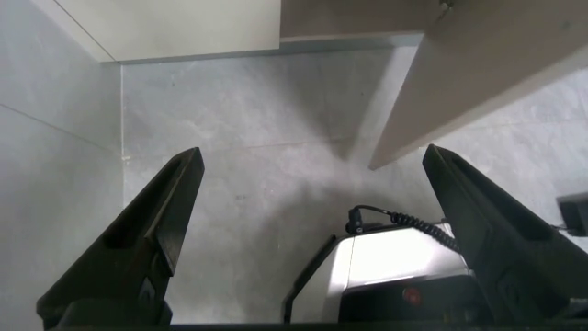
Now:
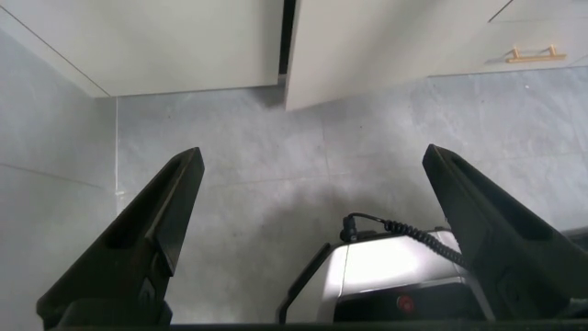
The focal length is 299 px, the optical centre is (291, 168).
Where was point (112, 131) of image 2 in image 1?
[118, 98]
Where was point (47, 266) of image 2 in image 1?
[58, 215]
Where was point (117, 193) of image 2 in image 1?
[123, 158]
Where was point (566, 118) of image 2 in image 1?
[571, 84]
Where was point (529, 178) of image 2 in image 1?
[532, 144]
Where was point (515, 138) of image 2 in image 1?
[519, 104]
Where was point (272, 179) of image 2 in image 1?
[275, 145]
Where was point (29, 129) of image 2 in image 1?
[38, 82]
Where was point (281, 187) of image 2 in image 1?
[284, 152]
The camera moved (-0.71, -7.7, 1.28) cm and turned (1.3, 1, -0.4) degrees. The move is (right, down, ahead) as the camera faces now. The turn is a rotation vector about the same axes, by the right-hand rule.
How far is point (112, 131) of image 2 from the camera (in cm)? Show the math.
Match in image 1: (118, 98)
Lens distortion: small
Corrected for the turn = (118, 98) rotated by (-1.3, -1, 0.4) degrees = (112, 103)
Parallax in y = 103 - 131 = -28 px
Pixels from centre = 103 - 168 = -65 px
Depth = (focal length × move down - pixels from centre × move ahead) / parallax = (299 × (-7.7) - (-65) × 1.28) / (-28) = (-2302.3 - (-83.2)) / (-28) = -2219.1 / (-28) = 79.3 cm
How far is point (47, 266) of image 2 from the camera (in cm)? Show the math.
Match in image 1: (58, 215)
Lens distortion: small
Corrected for the turn = (58, 215) rotated by (-1.3, -1, 0.4) degrees = (48, 221)
Parallax in y = 221 - 266 = -45 px
Pixels from centre = 221 - 168 = 53 px
Depth = (focal length × move down - pixels from centre × move ahead) / parallax = (299 × (-7.7) - 53 × 1.28) / (-45) = (-2302.3 - 67.84) / (-45) = -2370.14 / (-45) = 52.7 cm
